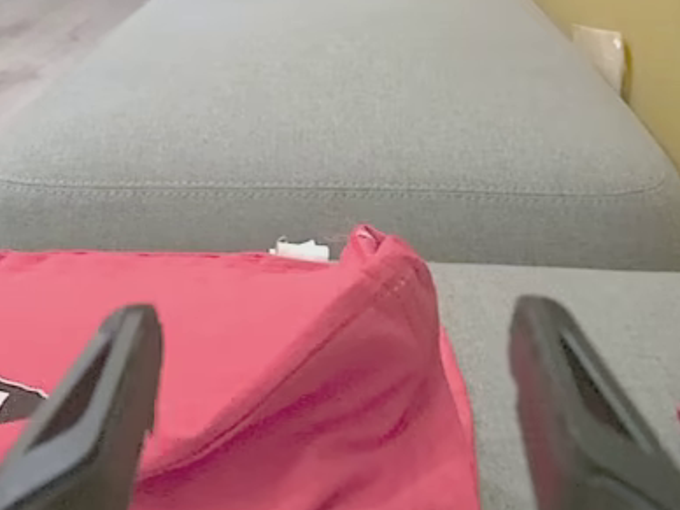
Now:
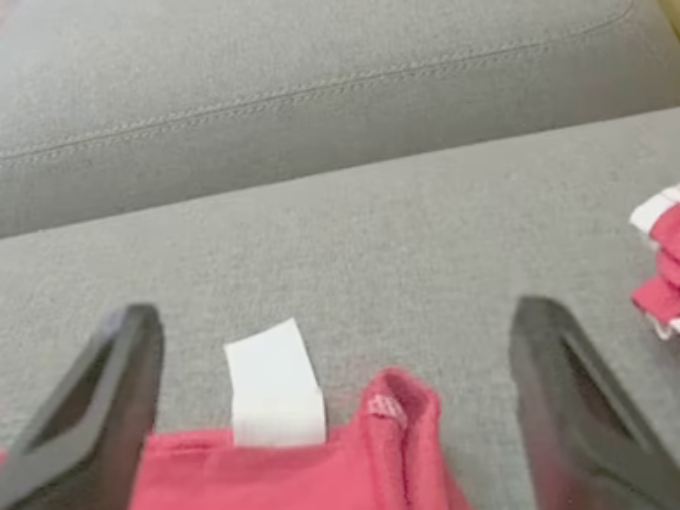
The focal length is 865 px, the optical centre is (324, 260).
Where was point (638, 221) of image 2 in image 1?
out of view
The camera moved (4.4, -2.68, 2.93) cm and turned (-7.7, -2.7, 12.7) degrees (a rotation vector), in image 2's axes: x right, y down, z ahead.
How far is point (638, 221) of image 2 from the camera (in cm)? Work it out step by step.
In image 1: out of view, so can't triangulate
Depth ≈ 25.9 cm
